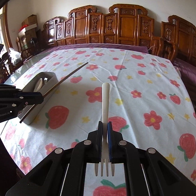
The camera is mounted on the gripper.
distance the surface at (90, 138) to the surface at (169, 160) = 19.8 cm
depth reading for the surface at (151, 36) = 85.5 cm
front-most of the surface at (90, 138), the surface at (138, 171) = the surface at (138, 171)
